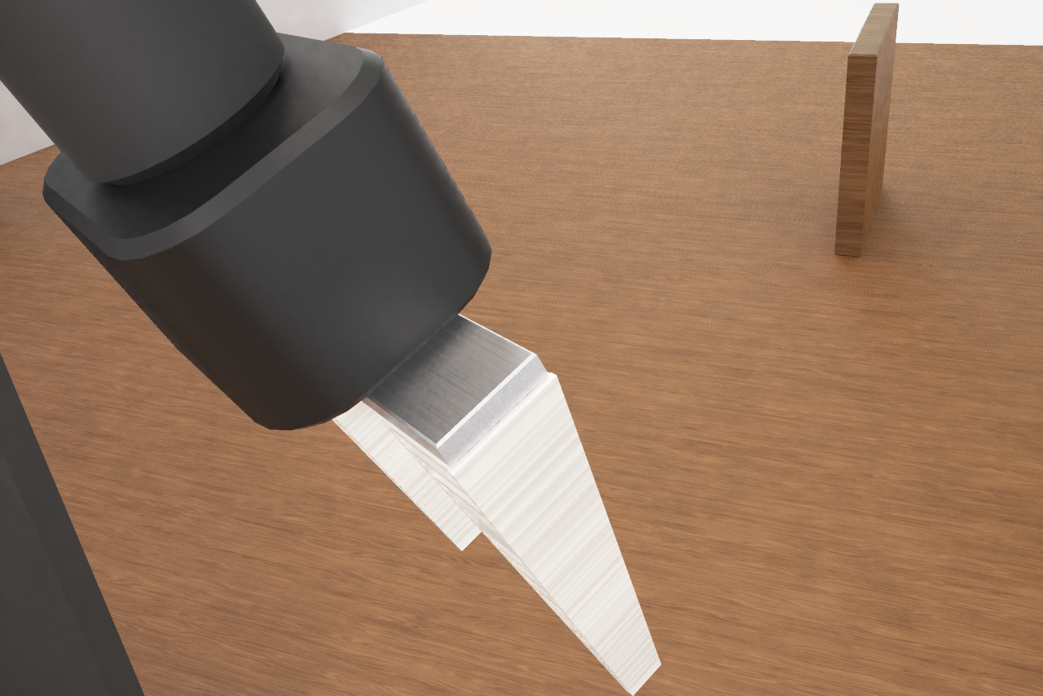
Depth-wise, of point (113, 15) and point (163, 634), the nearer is point (113, 15).
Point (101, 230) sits 6.9 inches from the camera.
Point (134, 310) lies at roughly 107.4 inches from the camera.
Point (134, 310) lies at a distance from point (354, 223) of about 107.7 inches.
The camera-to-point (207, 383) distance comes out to 93.7 inches.
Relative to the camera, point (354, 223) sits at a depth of 6.9 inches.
